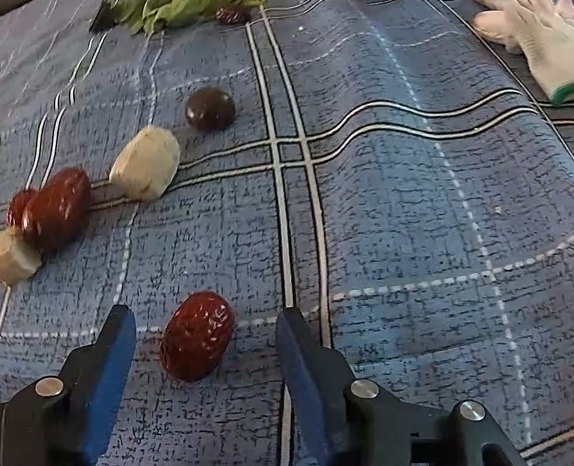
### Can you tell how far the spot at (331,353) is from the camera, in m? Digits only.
0.102

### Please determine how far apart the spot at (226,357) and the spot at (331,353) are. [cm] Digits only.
4.2

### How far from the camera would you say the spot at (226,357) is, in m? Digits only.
0.125

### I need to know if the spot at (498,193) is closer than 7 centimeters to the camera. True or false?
False

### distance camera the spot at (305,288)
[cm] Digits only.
13.6

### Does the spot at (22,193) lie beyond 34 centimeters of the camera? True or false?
False

